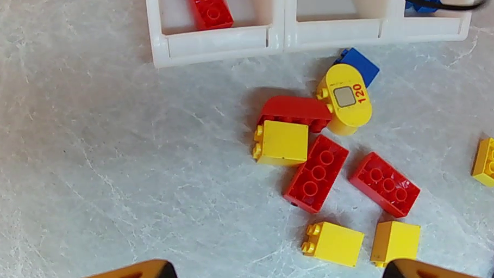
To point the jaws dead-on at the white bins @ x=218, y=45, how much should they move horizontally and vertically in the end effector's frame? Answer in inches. left: 1.2 inches; down: 1.1 inches
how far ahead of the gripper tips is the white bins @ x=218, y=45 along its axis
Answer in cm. approximately 24.8 centimetres
